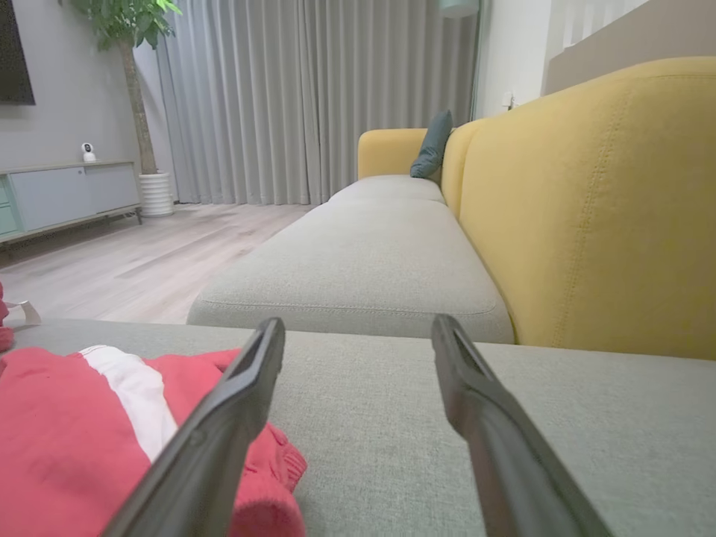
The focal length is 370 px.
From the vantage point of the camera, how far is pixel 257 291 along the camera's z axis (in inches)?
24.59

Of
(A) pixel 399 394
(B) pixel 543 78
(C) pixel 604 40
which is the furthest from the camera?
(B) pixel 543 78

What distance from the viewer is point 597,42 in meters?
1.129

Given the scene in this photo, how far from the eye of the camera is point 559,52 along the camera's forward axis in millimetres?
1515

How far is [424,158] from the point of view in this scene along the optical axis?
2.339 meters

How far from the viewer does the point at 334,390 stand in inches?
11.84

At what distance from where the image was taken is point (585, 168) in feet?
1.494

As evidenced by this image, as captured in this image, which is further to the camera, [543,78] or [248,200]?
[248,200]

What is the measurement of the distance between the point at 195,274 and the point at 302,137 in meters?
2.365

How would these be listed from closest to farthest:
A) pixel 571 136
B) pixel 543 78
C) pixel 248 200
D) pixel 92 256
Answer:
pixel 571 136 → pixel 543 78 → pixel 92 256 → pixel 248 200

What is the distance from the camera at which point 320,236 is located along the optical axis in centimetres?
88.6

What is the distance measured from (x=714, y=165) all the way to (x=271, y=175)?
12.505 feet

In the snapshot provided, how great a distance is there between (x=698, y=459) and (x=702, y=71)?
41.2 cm

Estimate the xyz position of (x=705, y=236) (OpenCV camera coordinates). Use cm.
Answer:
(39.7, -3.7, 41.5)

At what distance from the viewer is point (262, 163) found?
3854 mm

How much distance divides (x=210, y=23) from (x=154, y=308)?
329.1cm

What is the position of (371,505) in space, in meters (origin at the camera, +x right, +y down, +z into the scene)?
(0.007, 0.133, 0.196)

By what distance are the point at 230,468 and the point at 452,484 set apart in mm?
186

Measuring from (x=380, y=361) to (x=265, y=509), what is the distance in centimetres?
21.9

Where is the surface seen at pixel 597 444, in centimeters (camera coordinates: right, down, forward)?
(16.4, 12.0, 24.2)

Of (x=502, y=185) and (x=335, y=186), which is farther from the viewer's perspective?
(x=335, y=186)

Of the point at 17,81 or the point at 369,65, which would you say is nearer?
the point at 17,81

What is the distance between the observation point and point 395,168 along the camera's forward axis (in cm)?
275.9
